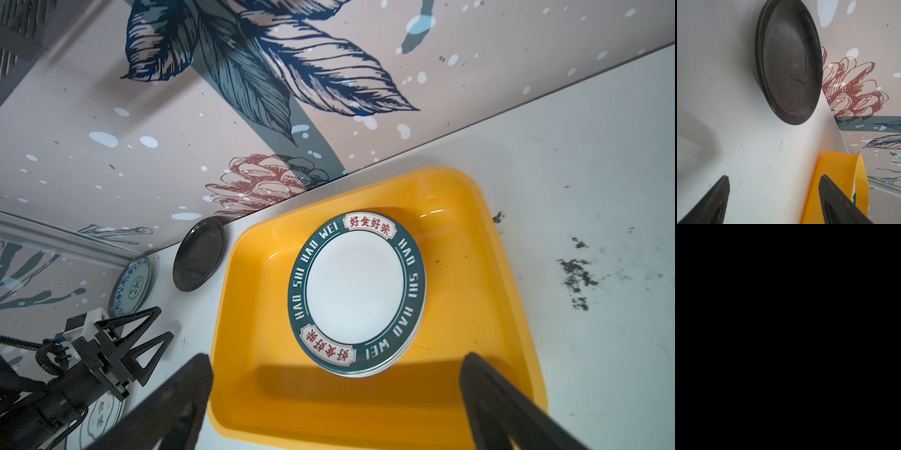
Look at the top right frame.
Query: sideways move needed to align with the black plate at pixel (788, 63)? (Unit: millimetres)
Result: Right by 23 mm.
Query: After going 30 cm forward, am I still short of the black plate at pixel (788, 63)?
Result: No.
